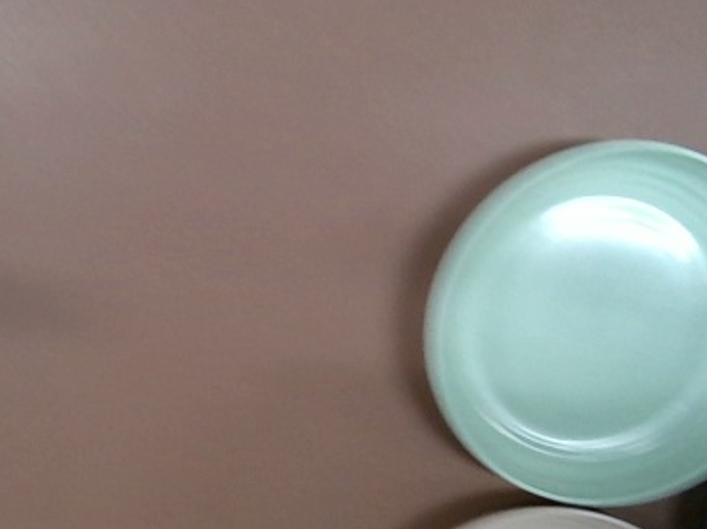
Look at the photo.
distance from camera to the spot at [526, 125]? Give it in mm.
Maybe 406 mm.
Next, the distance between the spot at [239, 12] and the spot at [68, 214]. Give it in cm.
They're about 13.8 cm apart.
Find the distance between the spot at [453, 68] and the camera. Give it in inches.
The depth is 15.6 in.
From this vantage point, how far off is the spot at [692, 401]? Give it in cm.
I'd say 43.5 cm.
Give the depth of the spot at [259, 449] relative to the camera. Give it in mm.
That's 415 mm.
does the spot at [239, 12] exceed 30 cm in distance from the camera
Yes
